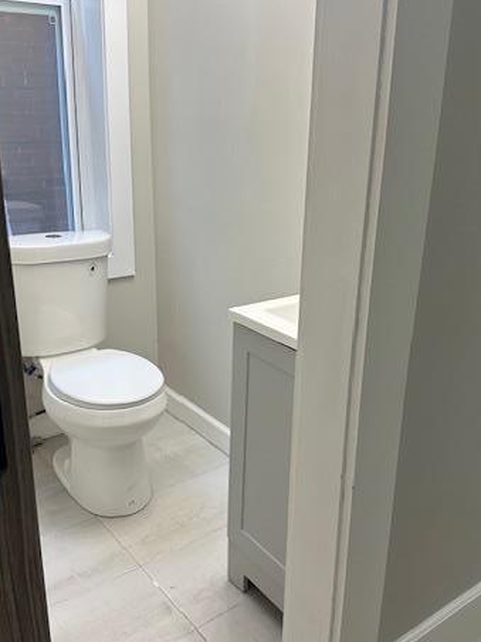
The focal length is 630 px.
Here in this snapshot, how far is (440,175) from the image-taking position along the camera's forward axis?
974 mm

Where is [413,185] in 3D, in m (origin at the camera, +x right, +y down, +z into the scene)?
(0.25, -0.20, 0.92)

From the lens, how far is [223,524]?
1.97 metres

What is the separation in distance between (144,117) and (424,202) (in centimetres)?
173

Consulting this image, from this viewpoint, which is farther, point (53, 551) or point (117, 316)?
point (117, 316)

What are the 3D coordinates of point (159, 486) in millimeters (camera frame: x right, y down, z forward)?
(-280, 573, 2167)

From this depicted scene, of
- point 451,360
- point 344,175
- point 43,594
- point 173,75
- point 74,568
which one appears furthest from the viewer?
point 173,75

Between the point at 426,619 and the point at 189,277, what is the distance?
1472 mm

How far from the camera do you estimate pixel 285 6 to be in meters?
1.84

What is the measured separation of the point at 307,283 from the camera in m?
1.02

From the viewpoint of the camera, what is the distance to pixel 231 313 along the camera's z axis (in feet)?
5.01

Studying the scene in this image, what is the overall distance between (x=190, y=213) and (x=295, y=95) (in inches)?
24.6

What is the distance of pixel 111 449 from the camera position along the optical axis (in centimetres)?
195

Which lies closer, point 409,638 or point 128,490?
point 409,638

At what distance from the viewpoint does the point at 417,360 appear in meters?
1.07

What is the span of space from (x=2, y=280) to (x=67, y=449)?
189 cm

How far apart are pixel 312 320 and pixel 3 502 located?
581mm

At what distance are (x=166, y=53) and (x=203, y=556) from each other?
1.72m

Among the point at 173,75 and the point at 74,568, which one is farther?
the point at 173,75

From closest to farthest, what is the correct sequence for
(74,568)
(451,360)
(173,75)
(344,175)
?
(344,175) < (451,360) < (74,568) < (173,75)

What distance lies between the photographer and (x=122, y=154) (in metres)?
2.41

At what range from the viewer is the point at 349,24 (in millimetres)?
865

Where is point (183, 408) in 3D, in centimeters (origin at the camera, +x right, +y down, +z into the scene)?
(-23, 36, 258)
